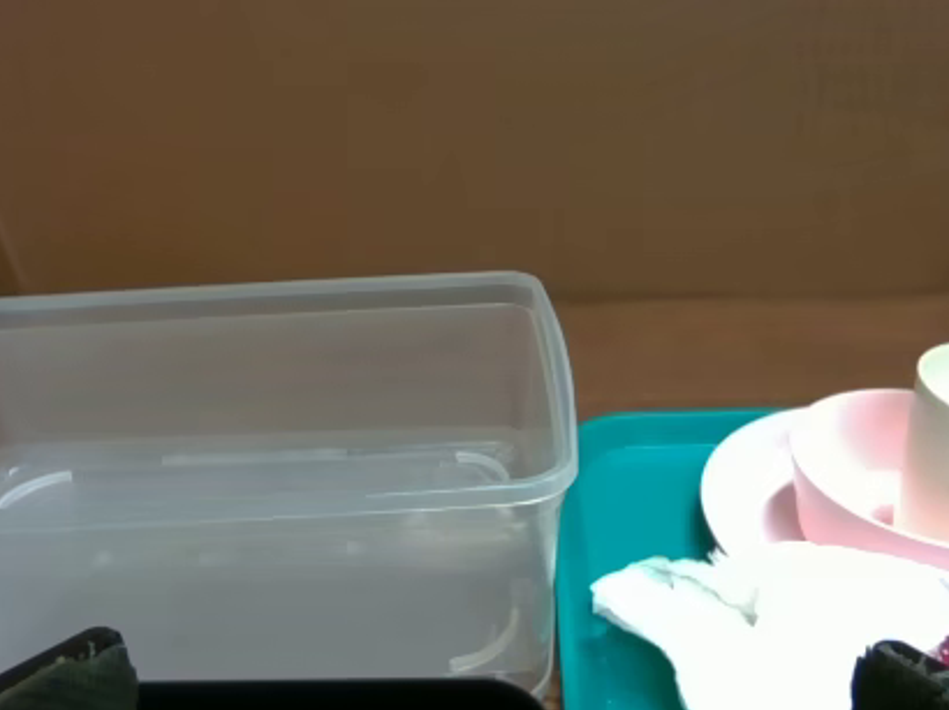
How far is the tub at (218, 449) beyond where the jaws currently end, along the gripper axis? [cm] About 30.0 centimetres.
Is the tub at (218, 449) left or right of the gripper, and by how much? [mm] 158 millimetres to the left.
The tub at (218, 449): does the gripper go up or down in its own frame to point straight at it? Down.
